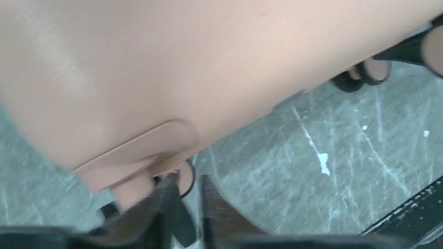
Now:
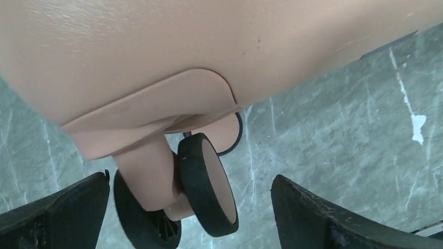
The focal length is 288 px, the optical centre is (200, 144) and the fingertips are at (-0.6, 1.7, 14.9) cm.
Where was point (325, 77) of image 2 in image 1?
[250, 129]
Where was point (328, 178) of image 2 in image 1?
[266, 211]
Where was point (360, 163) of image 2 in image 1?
[287, 195]
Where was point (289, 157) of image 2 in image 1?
[232, 197]
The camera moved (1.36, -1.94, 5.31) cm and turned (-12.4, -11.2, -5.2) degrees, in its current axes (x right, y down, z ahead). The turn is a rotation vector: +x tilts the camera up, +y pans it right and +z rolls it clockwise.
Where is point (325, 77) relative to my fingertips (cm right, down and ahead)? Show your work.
In image 1: (250, 129)
Lens distortion: small
Corrected for the turn = (250, 129) rotated by (12.4, 11.2, 5.2) degrees = (318, 70)
Disparity in x = 318 − 325 = -7 px, too small to triangulate
Depth by eye ≈ 30.3 cm
Right of the camera ≈ 13.3 cm
Down from the camera ≈ -7.1 cm
From the fingertips = (right, down, depth) − fingertips = (13.3, -7.1, 30.3) − (-0.6, 1.7, 14.9) = (13.9, -8.8, 15.4) cm
Between the fingers? no
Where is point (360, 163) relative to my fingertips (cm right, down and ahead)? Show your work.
In image 1: (287, 195)
Lens distortion: small, but the parallax is too slight for a reliable depth
Depth by eye ≈ 32.5 cm
Right of the camera ≈ 18.2 cm
Down from the camera ≈ 2.1 cm
From the fingertips = (right, down, depth) − fingertips = (18.2, 2.1, 32.5) − (-0.6, 1.7, 14.9) = (18.8, 0.4, 17.6) cm
Between the fingers? no
